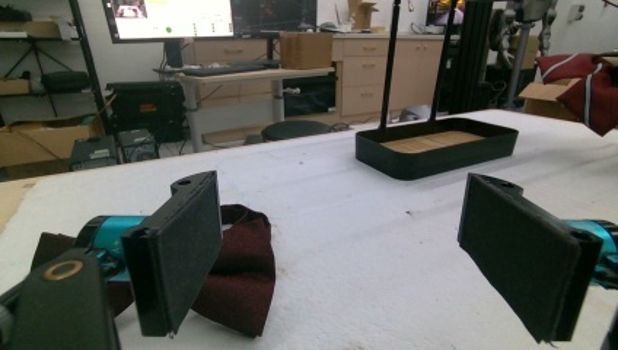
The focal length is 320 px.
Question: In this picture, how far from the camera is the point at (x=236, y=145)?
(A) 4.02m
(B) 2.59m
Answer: B

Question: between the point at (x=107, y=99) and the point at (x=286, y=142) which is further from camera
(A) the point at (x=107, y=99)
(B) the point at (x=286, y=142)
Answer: A

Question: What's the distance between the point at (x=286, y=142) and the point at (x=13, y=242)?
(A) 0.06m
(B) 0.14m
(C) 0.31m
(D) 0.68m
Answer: C

